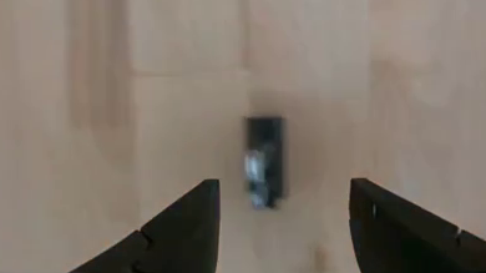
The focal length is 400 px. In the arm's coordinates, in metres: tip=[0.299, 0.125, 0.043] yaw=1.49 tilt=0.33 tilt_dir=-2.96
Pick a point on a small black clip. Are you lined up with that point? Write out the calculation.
Small black clip: pixel (266, 161)
Going straight down, the gripper lands at: (280, 169)
Gap right in the image ~ -0.005 m
Gap up in the image ~ 0.004 m
Image right, in the arm's axes = (cos(yaw), sin(yaw)) = (cos(1.49), sin(1.49)) = (0.081, 0.997)
Image up, in the arm's axes = (-sin(yaw), cos(yaw)) = (-0.997, 0.081)
Move = gap right * image right + gap up * image up = -0.005 * (0.081, 0.997) + 0.004 * (-0.997, 0.081) = (-0.004, -0.005) m
Target = tip + move = (0.299, 0.125) + (-0.004, -0.005) = (0.295, 0.120) m
Length of the move = sqrt((-0.004)**2 + (-0.005)**2) = 0.006 m
Lined up (within 0.02 m)? 0.006 < 0.02, so yes
